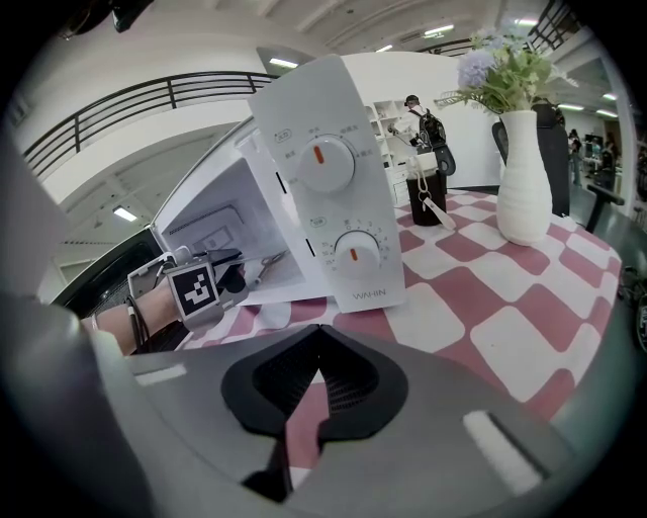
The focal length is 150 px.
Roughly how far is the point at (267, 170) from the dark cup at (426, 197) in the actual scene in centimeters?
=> Approx. 29.7 centimetres
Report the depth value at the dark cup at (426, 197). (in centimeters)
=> Approx. 26.5 centimetres
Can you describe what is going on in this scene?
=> A white microwave with its door open stands on a table with a pink and white checkered cloth, and someone's arm wearing a device with a black and white square marker is beside it. A white vase of flowers and a dark container are also on the table. Behind them is a bright indoor space with a curved balcony railing and a person wearing a backpack.
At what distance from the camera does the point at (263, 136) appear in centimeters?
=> Approx. 9.7 centimetres
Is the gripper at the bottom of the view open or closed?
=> The gripper looks partly open, with a gap between its jaws.
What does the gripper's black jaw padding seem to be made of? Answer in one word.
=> Rubber
